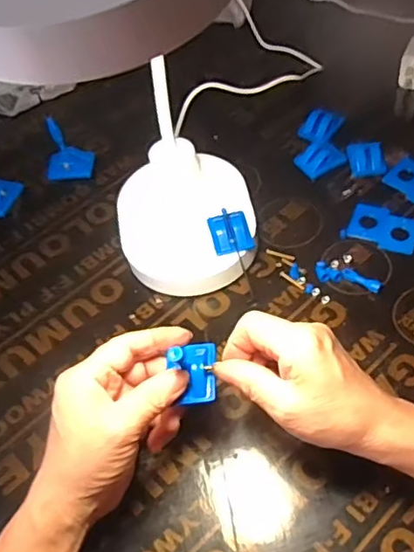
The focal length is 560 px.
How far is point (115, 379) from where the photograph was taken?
0.376 meters

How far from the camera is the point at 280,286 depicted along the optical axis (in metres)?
0.487

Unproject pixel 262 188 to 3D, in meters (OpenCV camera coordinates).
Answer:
(0.059, -0.085, 0.574)

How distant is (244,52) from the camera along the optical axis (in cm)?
75.5

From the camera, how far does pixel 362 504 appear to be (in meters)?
0.356

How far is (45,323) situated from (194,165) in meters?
0.194

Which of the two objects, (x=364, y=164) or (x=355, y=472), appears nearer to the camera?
(x=355, y=472)

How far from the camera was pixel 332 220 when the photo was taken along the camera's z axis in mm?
528

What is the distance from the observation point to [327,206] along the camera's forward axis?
0.542 meters

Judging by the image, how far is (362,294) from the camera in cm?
46.5

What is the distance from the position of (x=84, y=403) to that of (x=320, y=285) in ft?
0.750

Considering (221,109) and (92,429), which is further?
(221,109)

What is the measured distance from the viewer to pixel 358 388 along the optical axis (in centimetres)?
32.8

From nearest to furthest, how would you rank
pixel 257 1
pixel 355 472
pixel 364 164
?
pixel 355 472 < pixel 364 164 < pixel 257 1

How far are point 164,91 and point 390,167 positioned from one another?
227mm

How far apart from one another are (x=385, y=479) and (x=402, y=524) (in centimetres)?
3.2

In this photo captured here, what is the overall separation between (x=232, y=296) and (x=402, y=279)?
0.148 metres

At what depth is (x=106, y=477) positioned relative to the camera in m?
0.336

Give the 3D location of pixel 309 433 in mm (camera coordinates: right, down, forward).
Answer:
(63, 97, 328)

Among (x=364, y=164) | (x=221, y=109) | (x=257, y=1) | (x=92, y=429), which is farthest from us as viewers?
(x=257, y=1)

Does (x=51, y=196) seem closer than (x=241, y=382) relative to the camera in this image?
No

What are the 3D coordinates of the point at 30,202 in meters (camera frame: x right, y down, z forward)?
(-0.170, -0.068, 0.609)

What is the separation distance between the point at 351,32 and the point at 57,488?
0.626 meters
